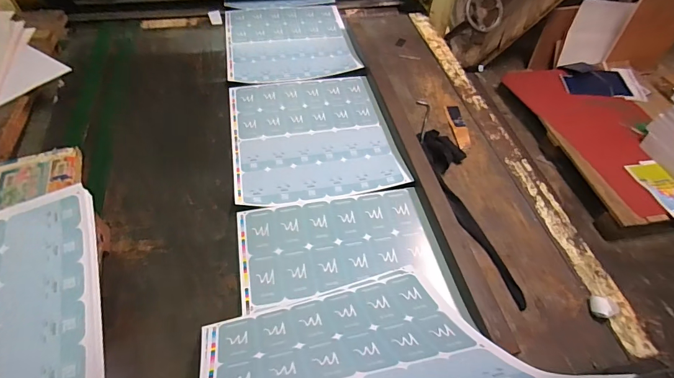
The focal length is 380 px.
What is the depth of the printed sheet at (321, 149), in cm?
86.8
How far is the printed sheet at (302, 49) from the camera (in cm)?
110.7
